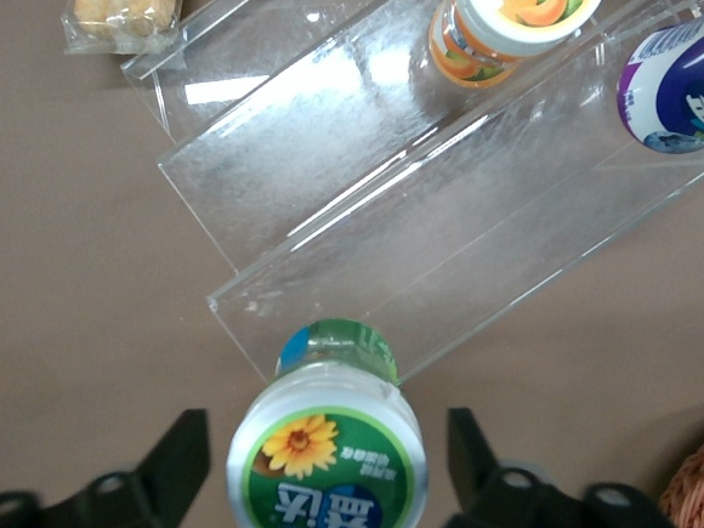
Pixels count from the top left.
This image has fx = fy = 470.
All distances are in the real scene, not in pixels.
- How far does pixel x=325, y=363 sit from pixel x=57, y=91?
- Approximately 323 mm.
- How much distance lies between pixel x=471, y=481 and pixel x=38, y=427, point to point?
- I'd say 384 mm.
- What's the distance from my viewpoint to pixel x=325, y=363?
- The depth is 139 mm.
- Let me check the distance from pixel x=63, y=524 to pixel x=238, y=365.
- About 269 mm.
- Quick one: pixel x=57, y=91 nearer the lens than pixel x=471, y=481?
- nope
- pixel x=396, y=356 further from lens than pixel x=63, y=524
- yep
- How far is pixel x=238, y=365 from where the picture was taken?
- It's about 362 mm away.
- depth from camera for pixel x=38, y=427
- Depth: 369 mm.
